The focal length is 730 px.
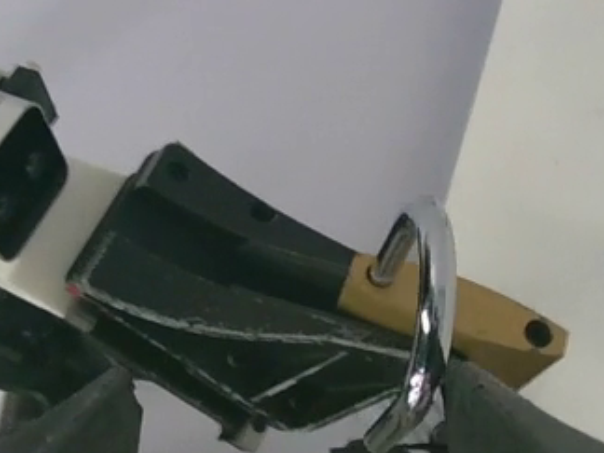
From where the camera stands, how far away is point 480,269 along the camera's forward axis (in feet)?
2.305

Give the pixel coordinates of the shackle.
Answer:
(425, 321)

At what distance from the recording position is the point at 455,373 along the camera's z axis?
13.7cm

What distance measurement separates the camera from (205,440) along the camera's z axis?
917 mm

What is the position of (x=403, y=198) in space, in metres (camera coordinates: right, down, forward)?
(0.120, -0.032, 0.870)

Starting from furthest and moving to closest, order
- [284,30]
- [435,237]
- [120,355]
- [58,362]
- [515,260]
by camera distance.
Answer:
[284,30]
[515,260]
[58,362]
[120,355]
[435,237]

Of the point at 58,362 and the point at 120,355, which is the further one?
the point at 58,362

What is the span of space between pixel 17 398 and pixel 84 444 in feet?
0.898

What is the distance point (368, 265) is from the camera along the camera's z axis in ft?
0.749

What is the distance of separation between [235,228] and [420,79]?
630mm

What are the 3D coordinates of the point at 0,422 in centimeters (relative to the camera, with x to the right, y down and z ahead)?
(-15.7, 10.2, 36.8)

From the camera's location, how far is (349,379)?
0.796 ft

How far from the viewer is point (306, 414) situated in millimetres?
255

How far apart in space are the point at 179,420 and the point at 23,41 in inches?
18.63

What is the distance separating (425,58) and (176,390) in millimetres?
646

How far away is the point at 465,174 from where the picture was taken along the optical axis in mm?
764

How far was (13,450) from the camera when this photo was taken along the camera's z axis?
0.095 meters

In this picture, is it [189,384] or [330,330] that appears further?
[189,384]
